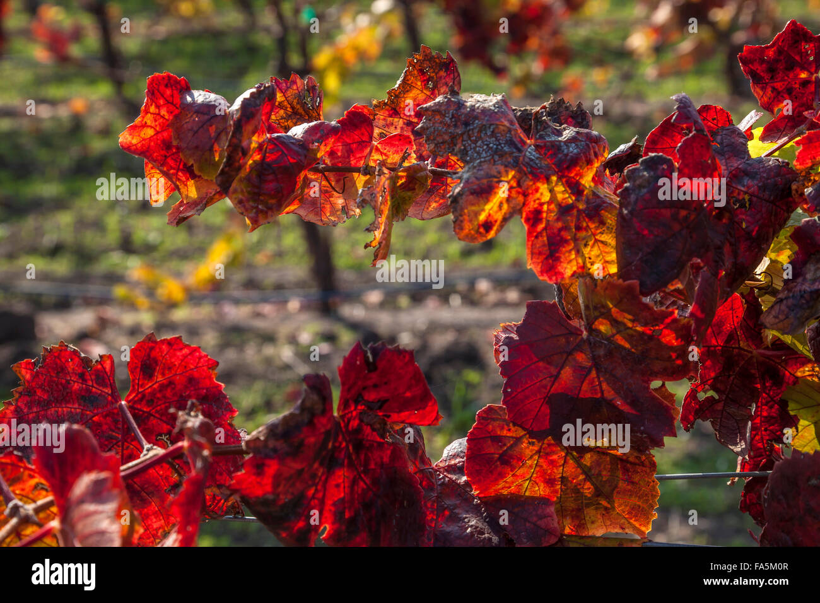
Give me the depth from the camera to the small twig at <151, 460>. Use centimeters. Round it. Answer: 70cm
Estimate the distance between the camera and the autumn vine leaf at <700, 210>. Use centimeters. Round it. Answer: 76cm
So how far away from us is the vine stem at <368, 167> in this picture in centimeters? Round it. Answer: 83cm
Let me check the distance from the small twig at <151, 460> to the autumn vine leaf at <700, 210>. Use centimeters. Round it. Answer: 37cm
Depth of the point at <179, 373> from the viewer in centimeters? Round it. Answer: 86cm
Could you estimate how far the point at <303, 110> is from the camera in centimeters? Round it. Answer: 88cm
